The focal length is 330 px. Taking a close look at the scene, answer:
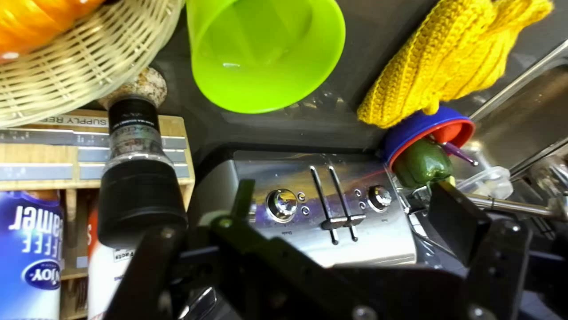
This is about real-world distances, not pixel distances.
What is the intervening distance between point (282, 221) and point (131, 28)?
0.241 meters

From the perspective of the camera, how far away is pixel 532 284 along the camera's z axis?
0.115 m

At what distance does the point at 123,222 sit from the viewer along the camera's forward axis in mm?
208

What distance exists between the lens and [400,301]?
8.4cm

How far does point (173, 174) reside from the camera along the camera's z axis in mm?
249

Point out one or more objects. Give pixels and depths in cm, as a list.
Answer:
- toaster (304,233): 37.9 cm

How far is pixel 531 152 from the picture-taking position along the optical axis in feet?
3.194

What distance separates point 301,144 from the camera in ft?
1.543

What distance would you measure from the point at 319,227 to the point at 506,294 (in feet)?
1.053

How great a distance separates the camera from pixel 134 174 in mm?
227

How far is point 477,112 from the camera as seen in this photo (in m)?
0.569

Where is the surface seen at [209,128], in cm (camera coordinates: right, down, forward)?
(-8.7, -3.7, 38.0)

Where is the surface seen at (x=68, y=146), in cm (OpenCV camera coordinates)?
(-18.4, -1.1, 27.8)

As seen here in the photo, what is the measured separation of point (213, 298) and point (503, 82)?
1.735 feet

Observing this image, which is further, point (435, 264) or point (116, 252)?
point (435, 264)

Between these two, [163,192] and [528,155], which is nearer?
[163,192]

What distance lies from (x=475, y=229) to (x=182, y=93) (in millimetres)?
283

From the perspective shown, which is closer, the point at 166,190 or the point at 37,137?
the point at 166,190
